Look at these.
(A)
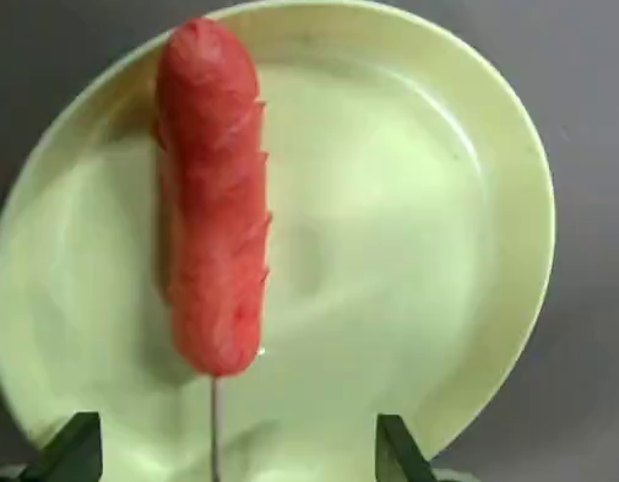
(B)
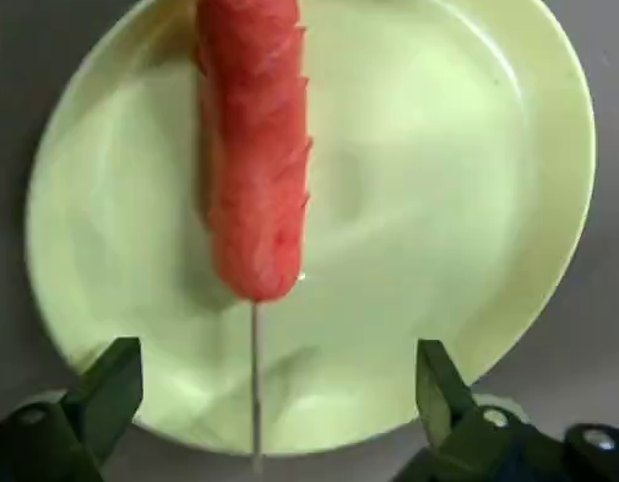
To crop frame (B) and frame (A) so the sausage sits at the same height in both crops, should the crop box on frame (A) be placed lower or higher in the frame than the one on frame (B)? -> lower
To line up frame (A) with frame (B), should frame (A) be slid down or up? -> up
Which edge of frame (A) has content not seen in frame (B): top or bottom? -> top
